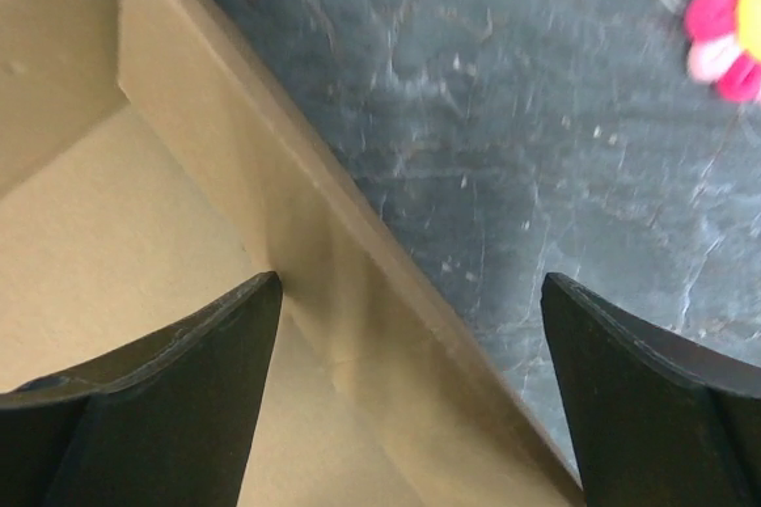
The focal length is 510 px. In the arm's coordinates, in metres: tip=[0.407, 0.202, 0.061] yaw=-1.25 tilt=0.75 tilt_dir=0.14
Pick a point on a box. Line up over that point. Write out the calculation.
Box: at (164, 174)
Where the gripper would land: (410, 286)
Offset right in the picture ≈ -0.077 m
Offset up in the picture ≈ 0.031 m
Picture right, in the arm's axes = (cos(yaw), sin(yaw)) = (cos(-1.25), sin(-1.25)) = (0.315, -0.949)
Picture up, in the arm's axes = (-sin(yaw), cos(yaw)) = (0.949, 0.315)
Move = offset right * picture right + offset up * picture up = -0.077 * (0.315, -0.949) + 0.031 * (0.949, 0.315) = (0.005, 0.083) m
Goal = tip + move = (0.407, 0.202) + (0.005, 0.083) = (0.412, 0.285) m
Distance to move = sqrt(0.005^2 + 0.083^2) = 0.083 m
Lined up before the move (within 0.02 m)? 0.083 >= 0.02, so no
